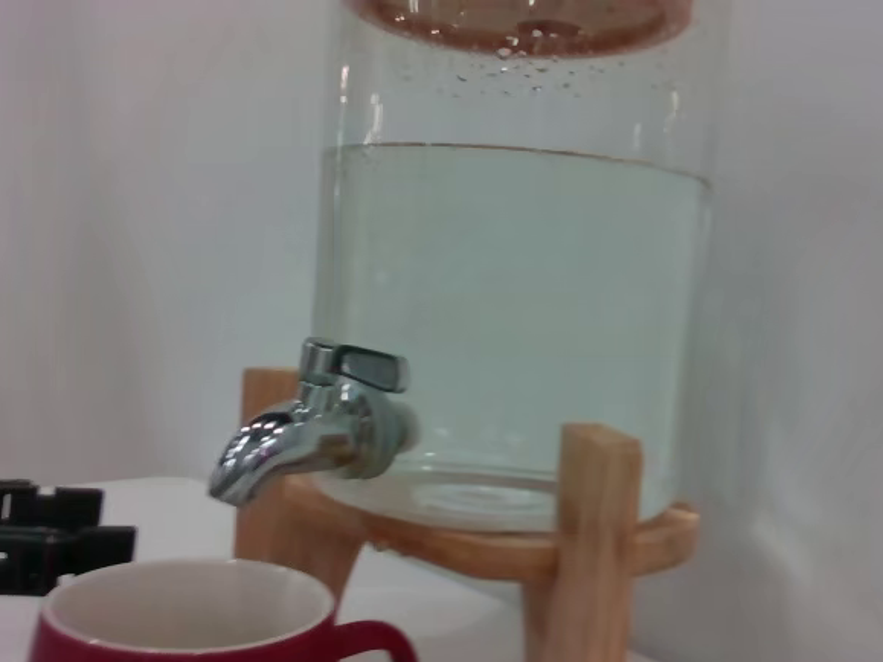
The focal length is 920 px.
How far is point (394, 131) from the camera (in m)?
0.307
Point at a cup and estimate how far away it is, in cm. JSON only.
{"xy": [192, 661], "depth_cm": 23.1}
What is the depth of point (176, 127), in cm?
78.9
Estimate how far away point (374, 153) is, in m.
0.311
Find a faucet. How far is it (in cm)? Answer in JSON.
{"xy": [310, 423], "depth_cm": 29.6}
